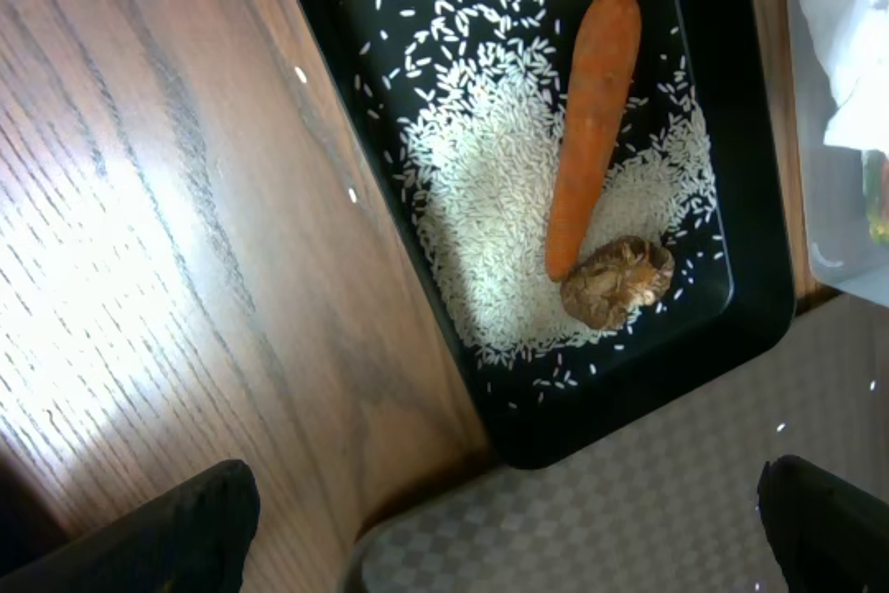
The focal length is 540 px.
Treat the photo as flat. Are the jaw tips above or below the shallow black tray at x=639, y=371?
below
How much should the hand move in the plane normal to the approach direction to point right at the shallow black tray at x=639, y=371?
77 mm to the right; 108 mm down
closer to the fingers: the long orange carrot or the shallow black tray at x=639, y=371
long orange carrot
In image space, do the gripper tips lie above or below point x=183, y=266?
below
